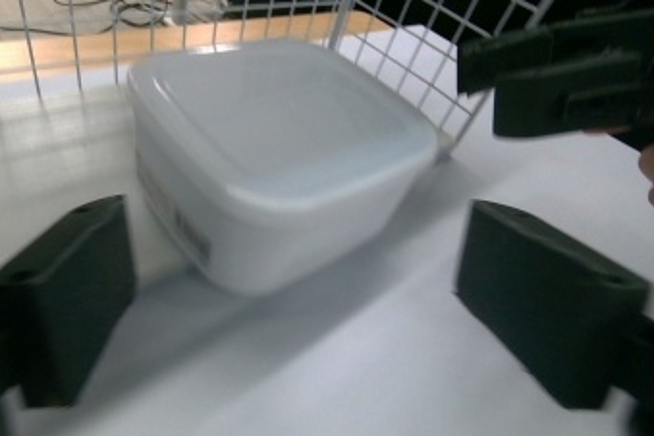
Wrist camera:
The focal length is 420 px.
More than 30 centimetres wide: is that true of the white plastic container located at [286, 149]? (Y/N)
N.
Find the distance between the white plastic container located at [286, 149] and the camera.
Approx. 16.4 centimetres.
